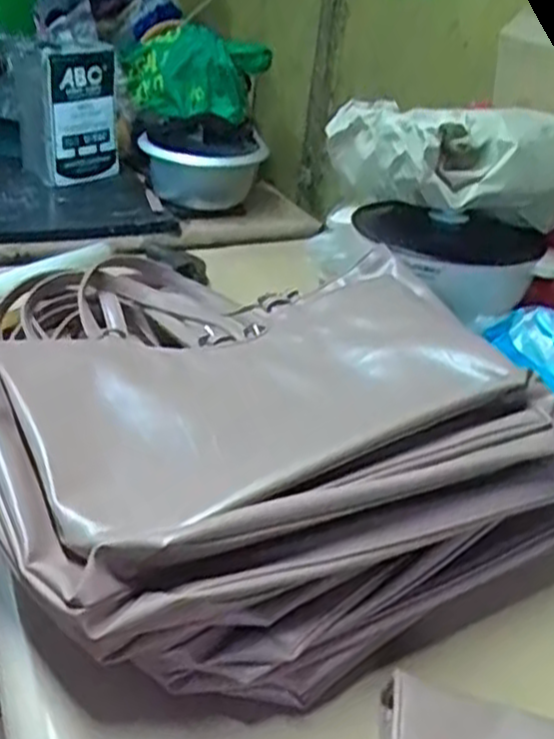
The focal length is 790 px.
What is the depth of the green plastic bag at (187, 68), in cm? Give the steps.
Opposite edges: (119, 57), (270, 67)
Physical span ≈ 29.4 cm
Span in pixels = √((270 - 119)² + (67 - 57)²) = 151 px
Depth = focal length · physical span / span in pixels = 790 · 29.4 / 151 = 153.8 cm
